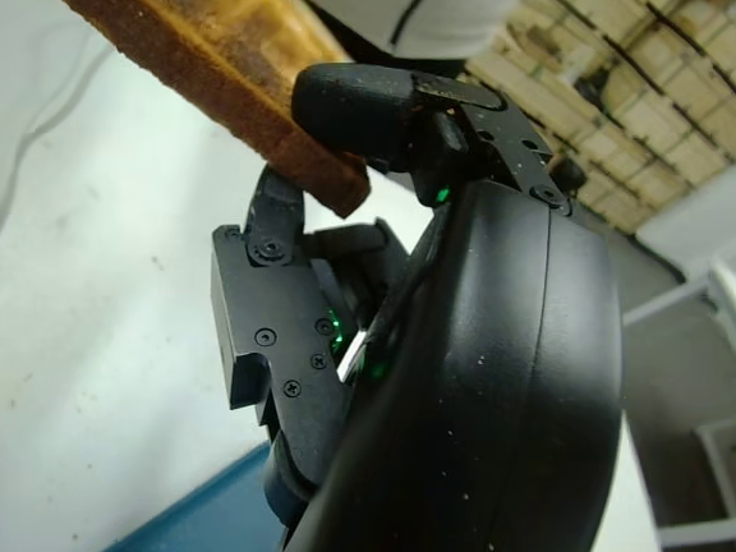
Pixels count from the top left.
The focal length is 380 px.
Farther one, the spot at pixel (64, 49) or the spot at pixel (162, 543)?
spot at pixel (64, 49)
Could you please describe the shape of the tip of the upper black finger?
The tip of the upper black finger is smooth and rounded.
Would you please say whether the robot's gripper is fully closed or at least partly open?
The gripper is partly open, with its fingertips around the edge of an item.
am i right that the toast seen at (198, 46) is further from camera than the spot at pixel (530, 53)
No
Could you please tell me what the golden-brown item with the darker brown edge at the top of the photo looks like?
A slice of toasted bread
